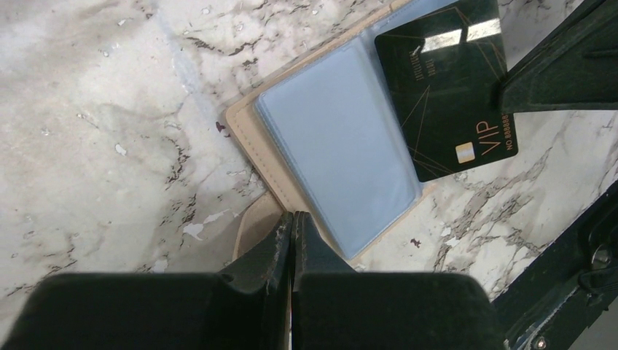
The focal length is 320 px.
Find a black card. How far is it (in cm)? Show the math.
Position in the image: (441, 54)
Edges: (394, 105), (505, 72)
Size in the image = sqrt((505 - 394)^2 + (105 - 72)^2) = 116 px
Physical size ≈ 5.4 cm
Depth = focal length * physical size / size in the image = 320 * 5.4 / 116 = 14.9 cm
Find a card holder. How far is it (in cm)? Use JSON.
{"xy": [325, 109], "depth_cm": 14.6}
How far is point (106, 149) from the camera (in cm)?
12.0
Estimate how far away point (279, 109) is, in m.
0.136
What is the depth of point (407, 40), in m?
0.147
